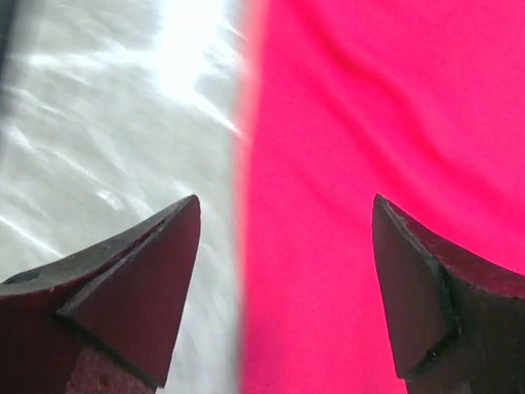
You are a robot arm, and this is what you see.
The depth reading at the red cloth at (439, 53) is 26.2 centimeters.
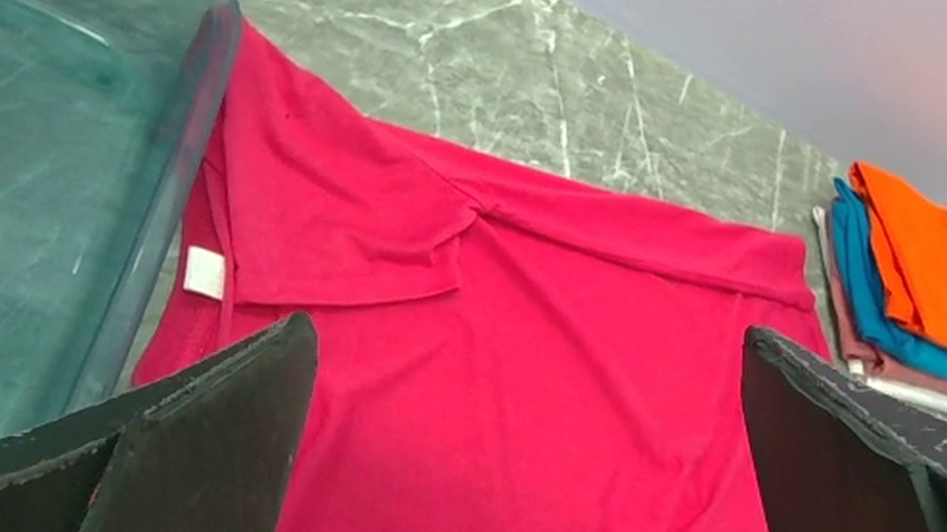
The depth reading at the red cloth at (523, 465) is 48.1 centimeters.
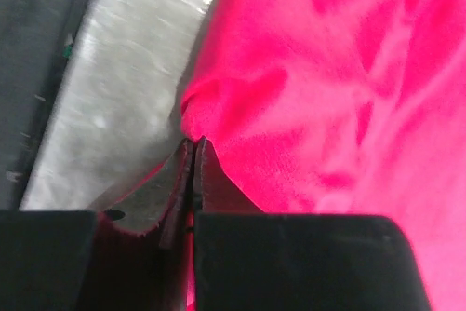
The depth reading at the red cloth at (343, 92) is 14.9 centimeters.
